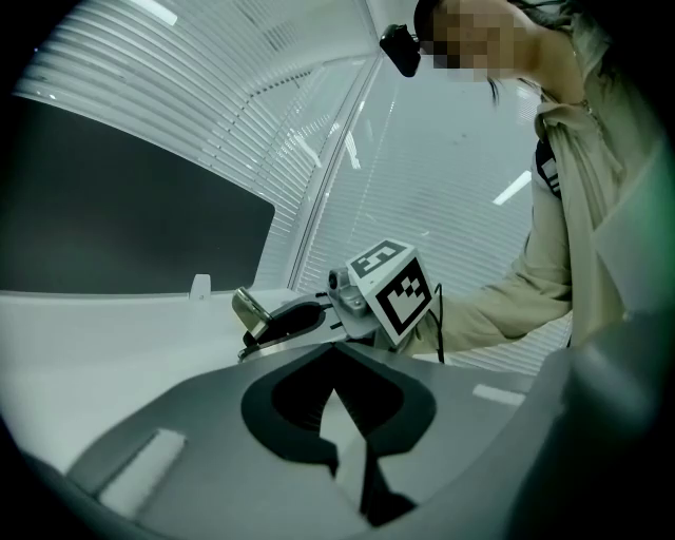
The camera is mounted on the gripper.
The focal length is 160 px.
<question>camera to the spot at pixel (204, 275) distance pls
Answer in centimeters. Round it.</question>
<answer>Around 28cm</answer>
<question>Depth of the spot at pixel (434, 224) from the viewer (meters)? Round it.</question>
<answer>Around 0.49m</answer>
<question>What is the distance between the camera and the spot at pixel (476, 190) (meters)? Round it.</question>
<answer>Around 0.43m</answer>
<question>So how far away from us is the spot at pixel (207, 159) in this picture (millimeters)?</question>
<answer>Around 220mm</answer>
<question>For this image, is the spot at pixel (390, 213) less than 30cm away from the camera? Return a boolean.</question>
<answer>False</answer>
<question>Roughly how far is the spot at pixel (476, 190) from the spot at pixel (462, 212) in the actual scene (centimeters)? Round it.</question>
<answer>Around 11cm</answer>
